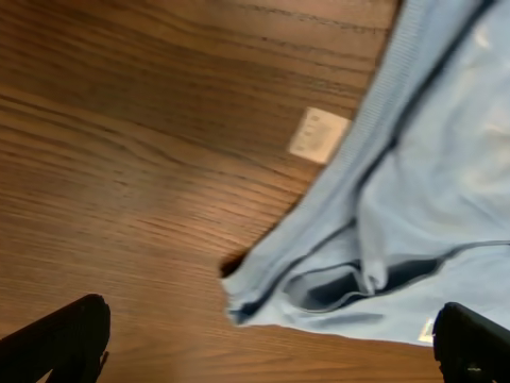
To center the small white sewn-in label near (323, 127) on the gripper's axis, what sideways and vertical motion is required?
Right: 2.6 centimetres and up: 2.5 centimetres.
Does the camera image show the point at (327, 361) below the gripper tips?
Yes.
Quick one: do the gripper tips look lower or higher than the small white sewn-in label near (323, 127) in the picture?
Lower.
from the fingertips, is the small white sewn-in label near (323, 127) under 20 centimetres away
Yes.
